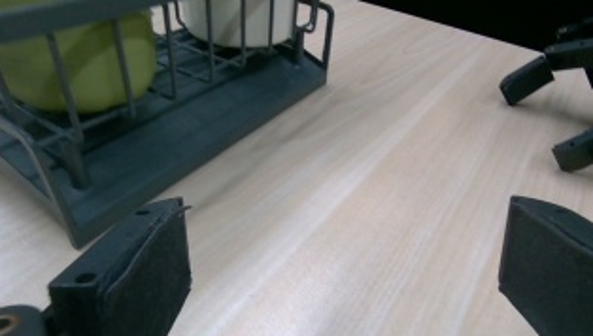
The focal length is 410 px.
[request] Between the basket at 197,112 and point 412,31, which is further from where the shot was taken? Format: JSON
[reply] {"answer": "point 412,31"}
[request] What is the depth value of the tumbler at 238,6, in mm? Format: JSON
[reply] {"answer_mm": 252}
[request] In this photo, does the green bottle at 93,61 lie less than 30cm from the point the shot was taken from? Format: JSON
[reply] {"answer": true}
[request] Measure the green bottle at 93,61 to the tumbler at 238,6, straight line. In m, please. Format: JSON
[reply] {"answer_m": 0.105}
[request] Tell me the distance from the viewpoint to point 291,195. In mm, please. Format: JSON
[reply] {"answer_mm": 231}
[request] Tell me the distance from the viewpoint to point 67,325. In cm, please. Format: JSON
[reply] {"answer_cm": 6.4}
